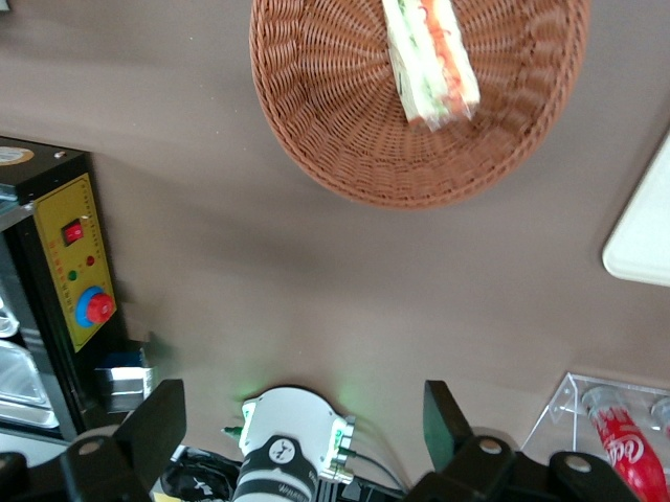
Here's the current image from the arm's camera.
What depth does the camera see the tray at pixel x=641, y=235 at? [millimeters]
470 millimeters

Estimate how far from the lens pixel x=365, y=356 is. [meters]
0.638 meters

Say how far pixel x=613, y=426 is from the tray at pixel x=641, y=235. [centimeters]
26.4 centimeters

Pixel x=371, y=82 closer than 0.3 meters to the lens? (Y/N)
N

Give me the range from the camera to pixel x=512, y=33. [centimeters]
37.8 centimeters

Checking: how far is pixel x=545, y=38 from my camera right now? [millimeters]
359 millimeters

